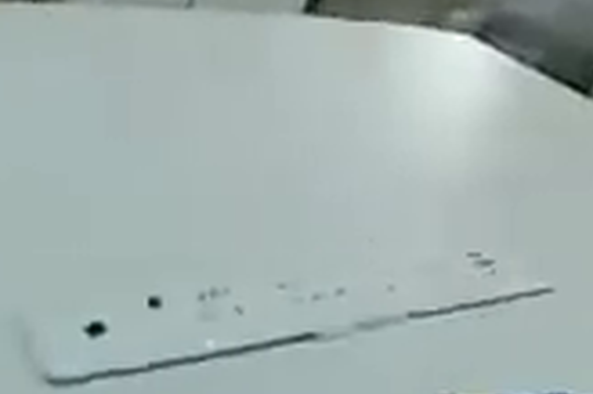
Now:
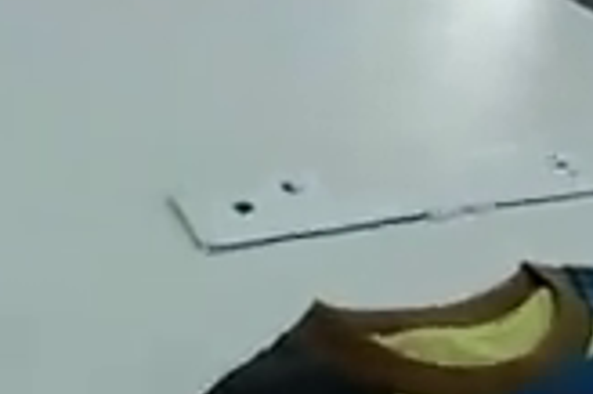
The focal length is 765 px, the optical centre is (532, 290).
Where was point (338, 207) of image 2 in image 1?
[211, 328]
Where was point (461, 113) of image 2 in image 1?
[386, 200]
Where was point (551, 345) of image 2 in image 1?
out of view
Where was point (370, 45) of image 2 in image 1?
[294, 118]
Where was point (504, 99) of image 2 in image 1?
[439, 180]
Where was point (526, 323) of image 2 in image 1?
out of view
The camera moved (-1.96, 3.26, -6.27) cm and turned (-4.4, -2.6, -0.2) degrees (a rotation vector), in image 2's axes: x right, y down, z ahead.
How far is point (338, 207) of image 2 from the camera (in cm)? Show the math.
Same point in image 1: (211, 328)
Lens distortion: too large to triangulate
Estimated depth ~ 37.6 cm
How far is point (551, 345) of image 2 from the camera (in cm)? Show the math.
Same point in image 1: out of view, so can't triangulate
Estimated depth ~ 32.3 cm
